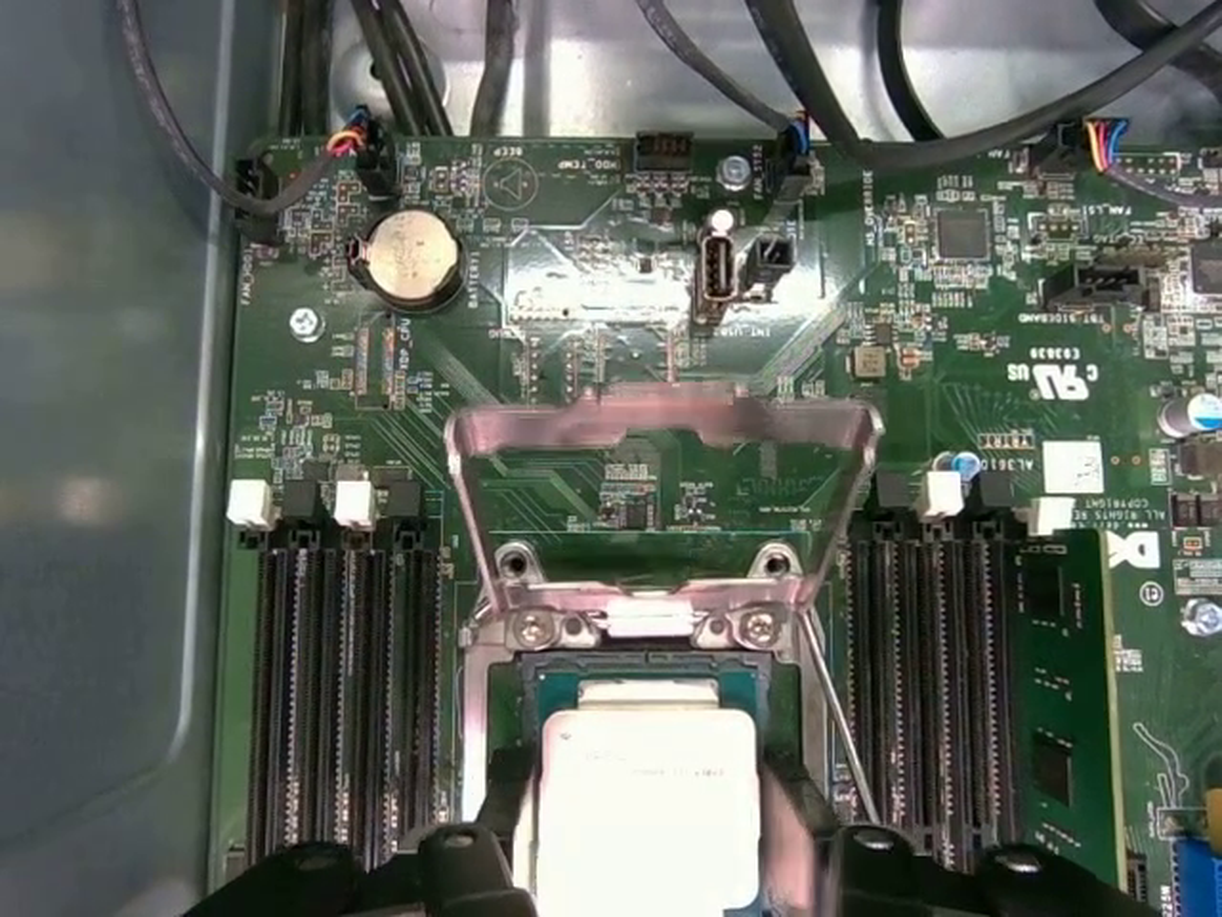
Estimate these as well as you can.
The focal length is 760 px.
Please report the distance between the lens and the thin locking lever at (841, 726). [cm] Approximately 15.7 cm.
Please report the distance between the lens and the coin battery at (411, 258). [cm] Approximately 16.2 cm.
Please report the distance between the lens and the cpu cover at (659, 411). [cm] Approximately 16.5 cm.
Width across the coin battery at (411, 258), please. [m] Approximately 0.024 m.
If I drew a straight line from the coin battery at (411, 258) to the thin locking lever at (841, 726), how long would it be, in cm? Approximately 13.4 cm.
